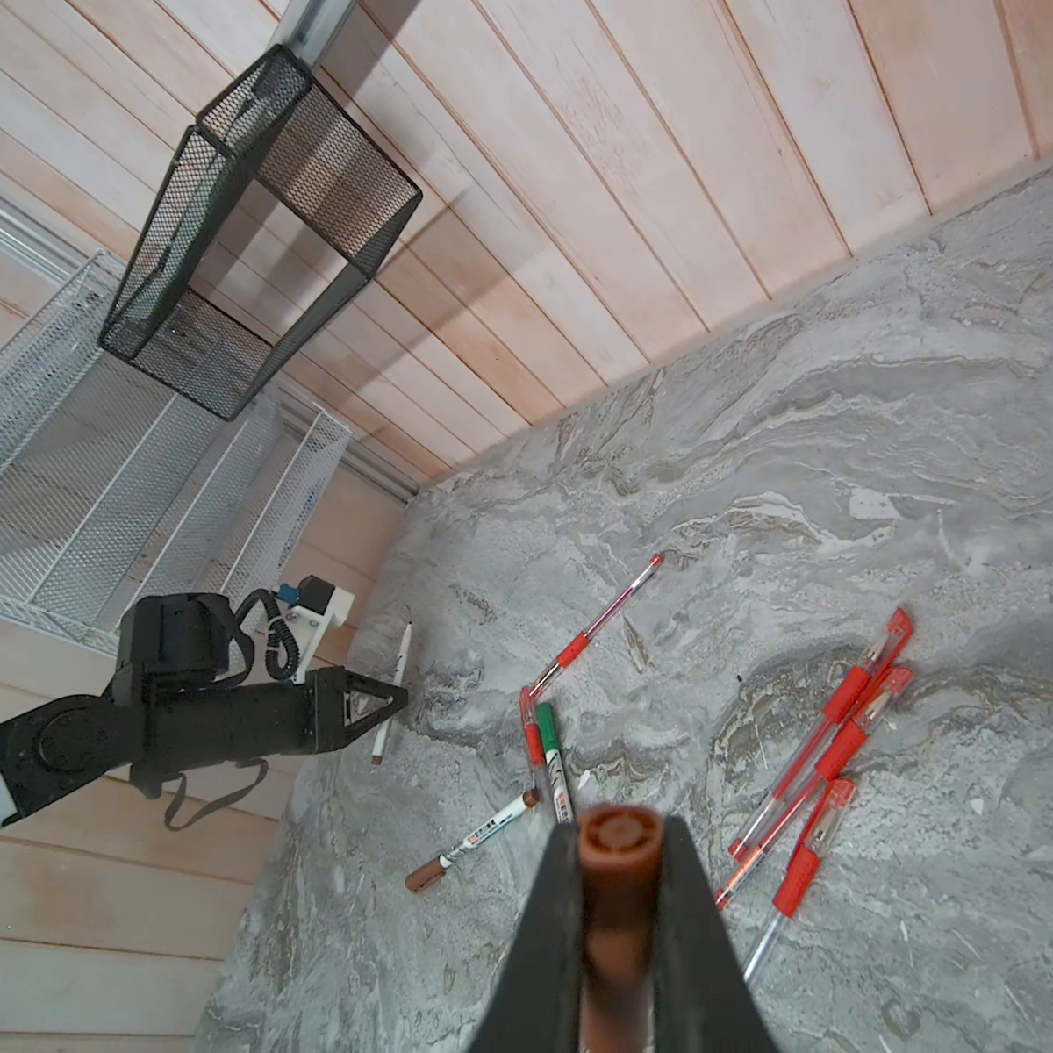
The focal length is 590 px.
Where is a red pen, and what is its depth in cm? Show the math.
Pixel: (867, 674)
Opposite edges: (738, 860), (907, 614)
Span in the image = sqrt((907 - 738)^2 + (860 - 614)^2) = 298 px
Real span ≈ 14.7 cm
Distance = focal length * real span / span in the image = 590 * 14.7 / 298 = 29.1 cm
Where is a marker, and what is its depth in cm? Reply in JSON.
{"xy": [428, 875], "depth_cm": 45.5}
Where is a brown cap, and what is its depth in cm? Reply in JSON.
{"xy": [621, 831], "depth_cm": 8.4}
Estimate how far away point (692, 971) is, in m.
0.064
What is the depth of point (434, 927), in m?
0.432
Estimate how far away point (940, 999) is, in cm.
23.0
